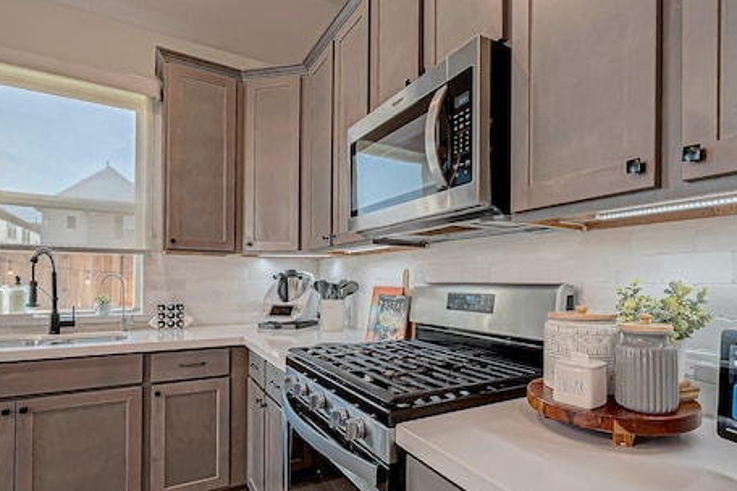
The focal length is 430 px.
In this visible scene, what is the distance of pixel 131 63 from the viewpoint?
2831 millimetres

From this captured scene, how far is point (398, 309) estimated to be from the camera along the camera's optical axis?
6.56 ft

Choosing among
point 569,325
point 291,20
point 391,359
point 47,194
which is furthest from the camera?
point 291,20

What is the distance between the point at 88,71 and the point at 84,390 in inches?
69.8

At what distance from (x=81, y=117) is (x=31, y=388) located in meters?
1.61

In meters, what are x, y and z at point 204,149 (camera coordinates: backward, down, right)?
(-2.69, -0.55, -0.95)

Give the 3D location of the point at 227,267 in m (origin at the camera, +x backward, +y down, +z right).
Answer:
(-3.01, 0.16, -0.94)

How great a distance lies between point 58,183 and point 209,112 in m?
0.94

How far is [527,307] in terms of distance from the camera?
1353mm

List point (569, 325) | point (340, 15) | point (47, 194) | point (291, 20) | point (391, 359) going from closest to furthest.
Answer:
point (569, 325), point (391, 359), point (340, 15), point (47, 194), point (291, 20)

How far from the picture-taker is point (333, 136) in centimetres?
223

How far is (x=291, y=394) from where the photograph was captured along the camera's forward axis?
1.53 meters

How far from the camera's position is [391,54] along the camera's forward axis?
172 centimetres

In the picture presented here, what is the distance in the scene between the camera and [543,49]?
1045 mm

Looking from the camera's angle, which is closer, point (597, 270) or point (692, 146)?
point (692, 146)

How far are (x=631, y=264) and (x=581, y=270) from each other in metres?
0.16

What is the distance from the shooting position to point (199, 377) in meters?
2.28

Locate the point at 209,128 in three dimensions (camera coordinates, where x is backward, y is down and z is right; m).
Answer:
(-2.71, -0.68, -0.92)

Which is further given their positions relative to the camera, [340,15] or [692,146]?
[340,15]

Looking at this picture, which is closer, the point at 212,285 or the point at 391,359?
the point at 391,359

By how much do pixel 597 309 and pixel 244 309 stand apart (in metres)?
2.39

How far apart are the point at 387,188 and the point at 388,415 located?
2.95 feet

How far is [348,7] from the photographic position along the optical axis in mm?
2115
